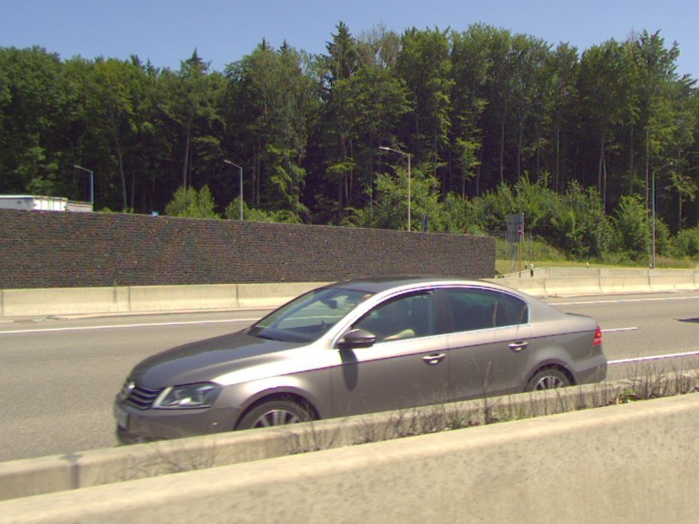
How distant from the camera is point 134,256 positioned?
25.8 meters

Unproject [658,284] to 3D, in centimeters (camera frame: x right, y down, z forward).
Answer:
(1505, 105, 3296)

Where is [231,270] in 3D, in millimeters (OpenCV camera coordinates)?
(-4768, 292, 28068)

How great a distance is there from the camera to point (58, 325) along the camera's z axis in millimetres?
16979

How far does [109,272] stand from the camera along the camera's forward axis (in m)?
25.4

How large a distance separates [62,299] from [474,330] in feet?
57.8

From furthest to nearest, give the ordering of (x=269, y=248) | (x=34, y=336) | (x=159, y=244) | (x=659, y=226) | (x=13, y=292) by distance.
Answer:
1. (x=659, y=226)
2. (x=269, y=248)
3. (x=159, y=244)
4. (x=13, y=292)
5. (x=34, y=336)

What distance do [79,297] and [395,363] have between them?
17.5 meters

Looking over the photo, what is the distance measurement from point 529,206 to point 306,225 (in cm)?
4327

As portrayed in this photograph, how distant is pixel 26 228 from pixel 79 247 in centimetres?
180

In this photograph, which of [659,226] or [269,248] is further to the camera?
[659,226]

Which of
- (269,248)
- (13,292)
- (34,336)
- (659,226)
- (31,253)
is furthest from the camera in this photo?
(659,226)

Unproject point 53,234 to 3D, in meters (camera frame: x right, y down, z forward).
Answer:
(-10.31, -0.94, 24.29)

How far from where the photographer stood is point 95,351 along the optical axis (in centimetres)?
1231

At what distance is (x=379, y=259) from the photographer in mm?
33115

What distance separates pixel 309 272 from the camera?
99.9ft

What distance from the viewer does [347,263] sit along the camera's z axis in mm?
31923

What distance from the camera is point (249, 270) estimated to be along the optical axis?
28609 millimetres

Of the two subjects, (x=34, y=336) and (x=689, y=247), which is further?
(x=689, y=247)

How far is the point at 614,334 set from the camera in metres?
6.86

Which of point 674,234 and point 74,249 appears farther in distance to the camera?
point 674,234

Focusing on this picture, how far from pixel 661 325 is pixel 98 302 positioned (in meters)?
17.8

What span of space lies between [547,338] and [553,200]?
65249 millimetres
